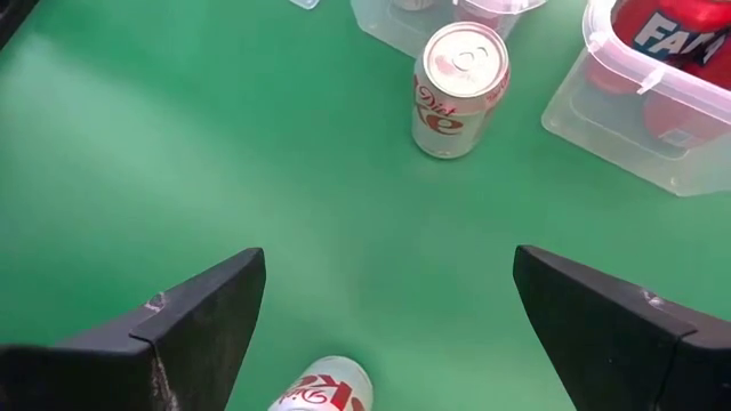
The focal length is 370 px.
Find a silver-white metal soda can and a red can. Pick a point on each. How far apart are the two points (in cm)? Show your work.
Silver-white metal soda can: at (463, 63), depth ≈ 24.0 cm
Red can: at (666, 27), depth ≈ 25.5 cm
Gap in the image plane ≈ 14.9 cm
Depth gap = 25.5 - 24.0 = 1.5 cm
Distance = sqrt(gap in the image plane^2 + depth gap^2) = sqrt(14.9^2 + 1.5^2) = 15.0 cm
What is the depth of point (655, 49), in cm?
27.3
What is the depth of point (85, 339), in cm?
5.9
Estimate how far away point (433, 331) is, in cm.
32.6
